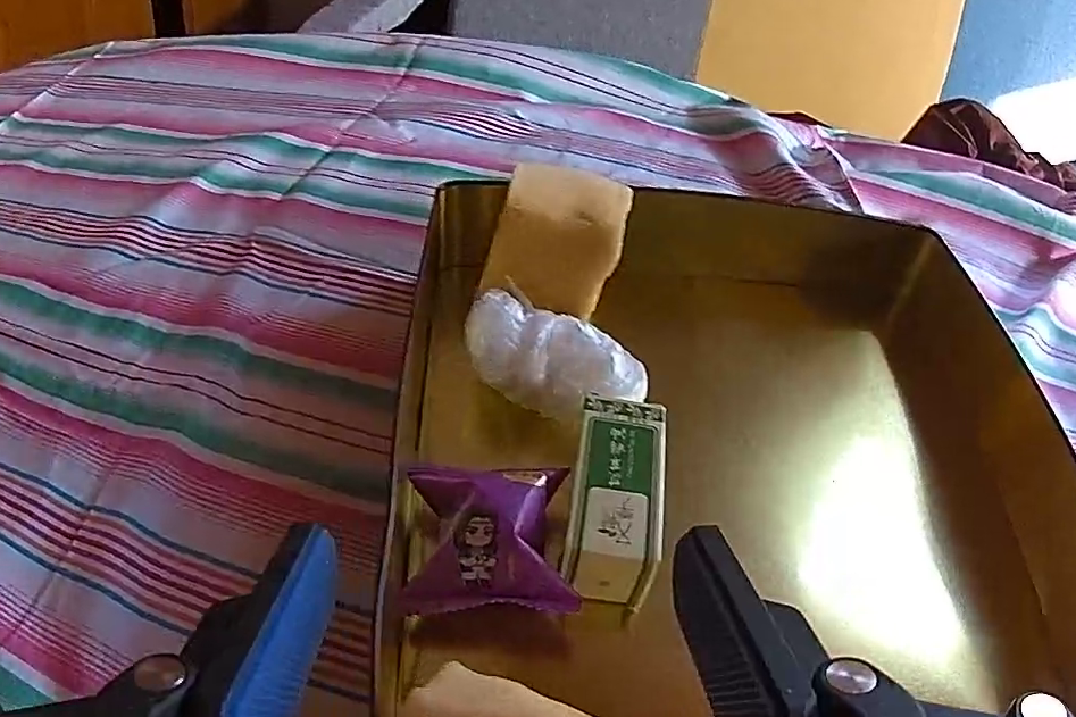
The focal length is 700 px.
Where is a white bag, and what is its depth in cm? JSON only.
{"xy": [552, 348], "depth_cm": 27.0}
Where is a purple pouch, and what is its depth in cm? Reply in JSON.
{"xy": [484, 552], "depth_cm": 20.8}
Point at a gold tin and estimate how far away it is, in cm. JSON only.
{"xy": [995, 353], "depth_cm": 27.6}
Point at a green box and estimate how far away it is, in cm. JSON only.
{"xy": [620, 501], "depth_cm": 22.2}
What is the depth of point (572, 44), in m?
0.950
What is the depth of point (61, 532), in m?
0.231
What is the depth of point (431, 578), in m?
0.209
